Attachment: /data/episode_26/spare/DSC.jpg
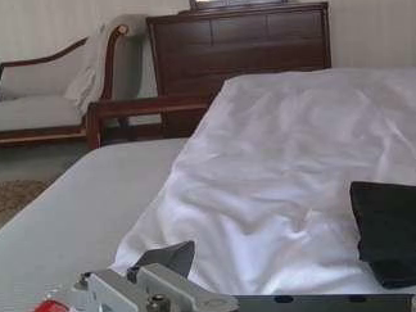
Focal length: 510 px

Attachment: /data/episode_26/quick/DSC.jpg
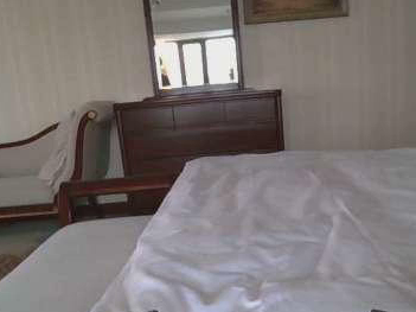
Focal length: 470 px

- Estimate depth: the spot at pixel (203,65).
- 373cm.
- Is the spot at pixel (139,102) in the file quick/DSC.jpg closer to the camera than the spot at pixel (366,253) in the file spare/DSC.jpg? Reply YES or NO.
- NO.
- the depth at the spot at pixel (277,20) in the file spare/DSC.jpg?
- 320cm.
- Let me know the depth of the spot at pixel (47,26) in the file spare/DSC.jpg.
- 384cm.
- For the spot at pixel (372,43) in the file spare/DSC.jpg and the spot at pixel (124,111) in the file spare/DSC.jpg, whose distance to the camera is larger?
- The spot at pixel (372,43) in the file spare/DSC.jpg.
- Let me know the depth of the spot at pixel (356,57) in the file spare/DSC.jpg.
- 367cm.
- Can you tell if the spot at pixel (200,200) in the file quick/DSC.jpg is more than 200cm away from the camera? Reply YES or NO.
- NO.
